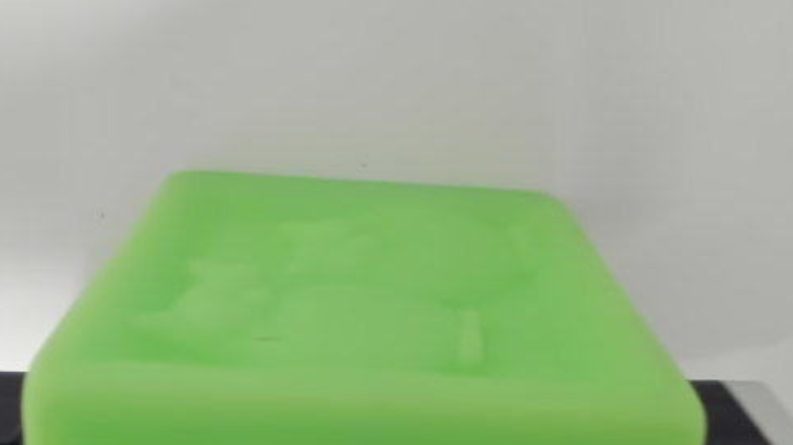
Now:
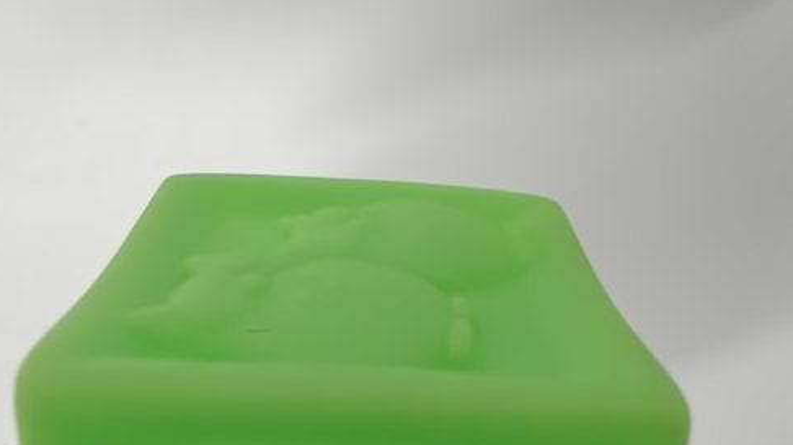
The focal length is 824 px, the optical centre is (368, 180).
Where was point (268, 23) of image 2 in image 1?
[223, 52]
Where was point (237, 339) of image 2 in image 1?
moved
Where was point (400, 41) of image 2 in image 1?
[538, 66]
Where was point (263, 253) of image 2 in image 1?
moved
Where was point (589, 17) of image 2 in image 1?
out of view
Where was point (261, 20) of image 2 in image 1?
[207, 45]
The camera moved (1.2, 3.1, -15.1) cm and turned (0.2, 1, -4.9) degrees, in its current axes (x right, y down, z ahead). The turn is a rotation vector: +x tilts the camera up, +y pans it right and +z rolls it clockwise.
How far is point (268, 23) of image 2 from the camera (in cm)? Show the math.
Match in image 1: (223, 52)
Lens distortion: small
With the camera's turn undone = (223, 52) rotated by (-0.2, -1, 4.9) degrees = (220, 42)
Parallax in x = 220 − 268 = -48 px
Pixels from centre = 220 − 368 = -148 px
Depth = (focal length × move right − pixels from centre × move ahead) / parallax = (824 × 1.2 − (-148) × (-15.1)) / (-48) = (988.8 − 2234.8) / (-48) = -1246 / (-48) = 26.0 cm
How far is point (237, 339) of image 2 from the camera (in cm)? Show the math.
Match in image 1: it moved, so can't triangulate
Depth by eye ≈ 7.7 cm
